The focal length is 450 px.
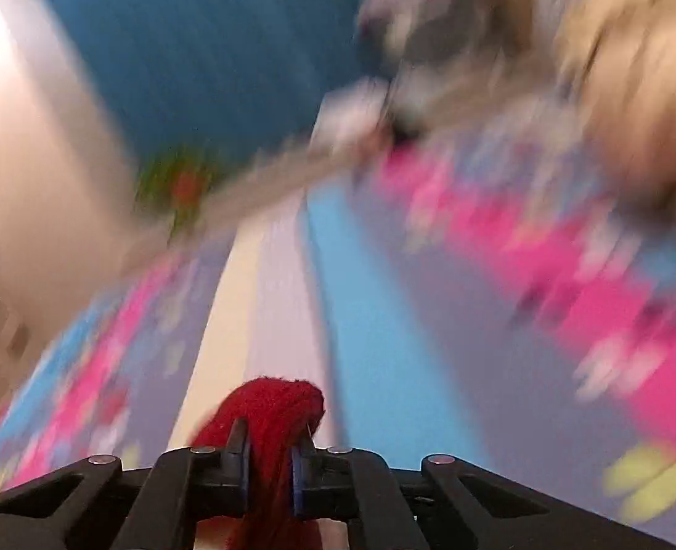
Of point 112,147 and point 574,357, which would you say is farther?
point 112,147

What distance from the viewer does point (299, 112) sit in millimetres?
2247

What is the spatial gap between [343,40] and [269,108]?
1.715ft

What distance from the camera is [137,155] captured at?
2.254 metres

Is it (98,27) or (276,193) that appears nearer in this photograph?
(276,193)

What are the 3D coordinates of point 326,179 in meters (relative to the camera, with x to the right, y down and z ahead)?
(-0.037, -0.369, 1.758)

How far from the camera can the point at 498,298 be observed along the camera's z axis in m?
0.494

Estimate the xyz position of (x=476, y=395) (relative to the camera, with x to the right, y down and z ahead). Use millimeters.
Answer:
(119, 98, 368)

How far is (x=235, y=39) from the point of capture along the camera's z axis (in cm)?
210.3

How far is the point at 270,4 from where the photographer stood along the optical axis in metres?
2.052

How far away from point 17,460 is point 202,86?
81.09 inches

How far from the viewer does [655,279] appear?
39.6 cm

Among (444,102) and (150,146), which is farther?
(150,146)

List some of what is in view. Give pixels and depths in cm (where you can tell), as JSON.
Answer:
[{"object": "bedspread", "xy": [399, 338], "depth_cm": 50.0}, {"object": "red sweater", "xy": [271, 406]}]

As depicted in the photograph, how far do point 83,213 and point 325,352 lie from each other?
1582 millimetres

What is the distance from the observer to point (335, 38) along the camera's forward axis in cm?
213.1

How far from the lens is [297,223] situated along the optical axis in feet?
3.765

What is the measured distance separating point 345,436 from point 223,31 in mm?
2266
